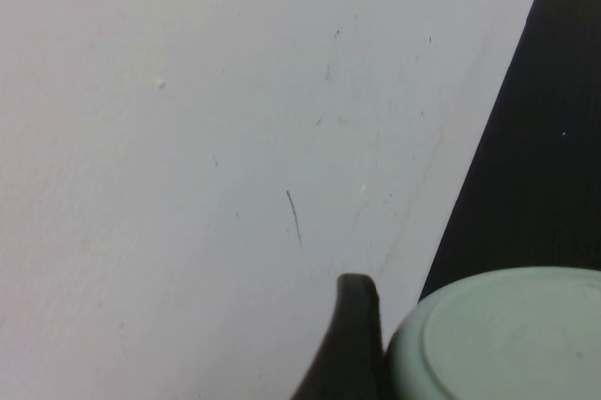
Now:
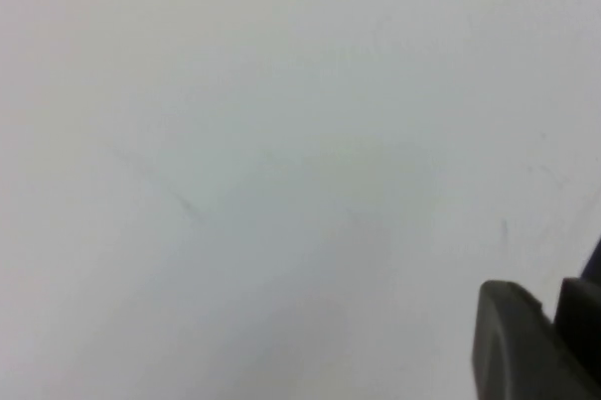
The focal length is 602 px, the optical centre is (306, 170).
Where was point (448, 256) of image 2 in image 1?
[209, 214]
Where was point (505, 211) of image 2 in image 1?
[301, 152]
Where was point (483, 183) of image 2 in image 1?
[250, 106]
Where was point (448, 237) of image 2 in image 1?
[202, 185]
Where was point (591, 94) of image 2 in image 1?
[403, 8]
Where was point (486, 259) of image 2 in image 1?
[284, 220]
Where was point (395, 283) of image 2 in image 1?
[103, 258]
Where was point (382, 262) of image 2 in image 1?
[61, 222]
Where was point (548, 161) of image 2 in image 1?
[358, 88]
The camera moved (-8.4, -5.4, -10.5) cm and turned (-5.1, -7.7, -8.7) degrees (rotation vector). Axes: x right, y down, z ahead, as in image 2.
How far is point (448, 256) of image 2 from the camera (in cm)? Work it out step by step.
In image 1: (209, 214)
Lens distortion: small
Without the rotation = (209, 214) rotated by (5.1, 7.7, 8.7) degrees = (289, 151)
Shift in x = 289 - 448 = -159 px
Pixels from centre = 289 - 306 = -17 px
Depth = (focal length * move right - pixels from centre * move ahead) / shift = (602 * (-8.4) - (-17) * (-10.5)) / (-159) = (-5056.8 - 178.5) / (-159) = -5235.3 / (-159) = 32.9 cm
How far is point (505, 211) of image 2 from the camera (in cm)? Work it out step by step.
In image 1: (301, 152)
Lens distortion: small
Without the rotation = (301, 152) rotated by (5.1, 7.7, 8.7) degrees = (389, 103)
Shift in x = 389 - 505 = -116 px
Pixels from centre = 389 - 306 = 83 px
Depth = (focal length * move right - pixels from centre * move ahead) / shift = (602 * (-8.4) - 83 * (-10.5)) / (-116) = (-5056.8 - (-871.5)) / (-116) = -4185.3 / (-116) = 36.1 cm
